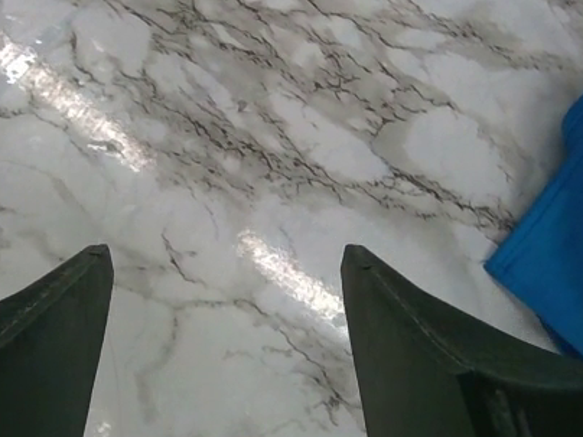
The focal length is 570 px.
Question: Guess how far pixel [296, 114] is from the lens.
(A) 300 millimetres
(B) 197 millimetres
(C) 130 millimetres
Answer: A

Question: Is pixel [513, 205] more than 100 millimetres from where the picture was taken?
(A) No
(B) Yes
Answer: B

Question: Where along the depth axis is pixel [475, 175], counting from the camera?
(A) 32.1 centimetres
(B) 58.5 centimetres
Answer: A

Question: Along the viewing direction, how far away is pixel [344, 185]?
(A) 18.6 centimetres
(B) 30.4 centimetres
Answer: B

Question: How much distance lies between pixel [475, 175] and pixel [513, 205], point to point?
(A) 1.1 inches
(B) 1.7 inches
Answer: A

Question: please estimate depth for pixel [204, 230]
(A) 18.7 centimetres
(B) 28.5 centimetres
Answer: B

